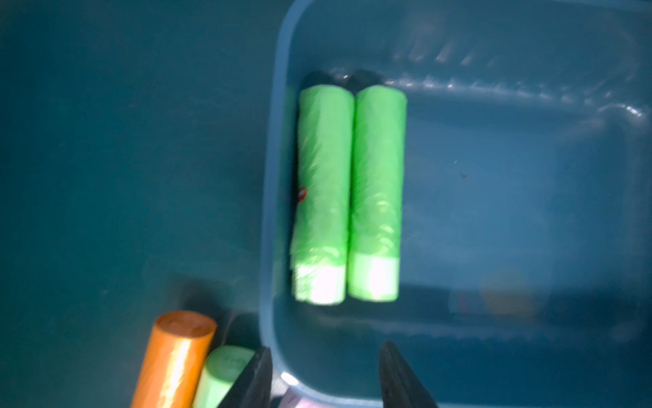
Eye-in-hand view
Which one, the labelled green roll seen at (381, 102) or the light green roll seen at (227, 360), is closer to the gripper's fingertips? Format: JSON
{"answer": "light green roll"}

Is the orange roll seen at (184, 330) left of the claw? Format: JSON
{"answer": true}

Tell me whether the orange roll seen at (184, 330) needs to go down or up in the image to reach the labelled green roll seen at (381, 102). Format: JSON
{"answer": "up"}

